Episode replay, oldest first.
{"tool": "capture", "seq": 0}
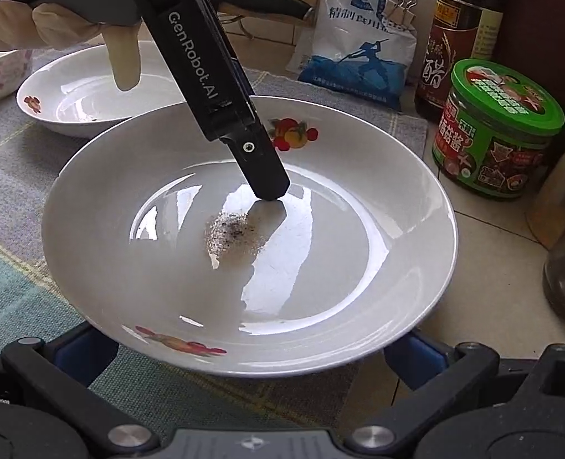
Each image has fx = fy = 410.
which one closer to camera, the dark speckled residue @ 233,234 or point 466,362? point 466,362
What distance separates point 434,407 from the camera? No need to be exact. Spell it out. seven centimetres
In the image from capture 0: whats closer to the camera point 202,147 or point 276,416 point 276,416
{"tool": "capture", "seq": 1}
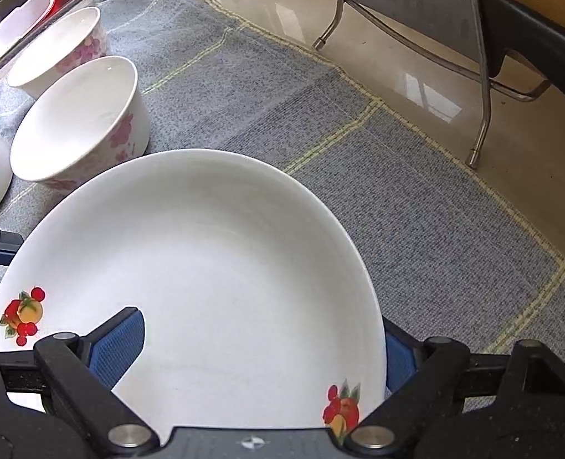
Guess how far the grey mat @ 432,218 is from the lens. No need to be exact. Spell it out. twenty centimetres
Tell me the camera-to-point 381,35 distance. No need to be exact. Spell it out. twenty-seven centimetres
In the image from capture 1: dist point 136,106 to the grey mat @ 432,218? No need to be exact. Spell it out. nineteen centimetres
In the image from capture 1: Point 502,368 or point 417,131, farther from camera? point 417,131
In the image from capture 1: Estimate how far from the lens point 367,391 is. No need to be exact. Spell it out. ten centimetres
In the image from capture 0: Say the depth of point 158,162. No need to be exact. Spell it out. nineteen centimetres
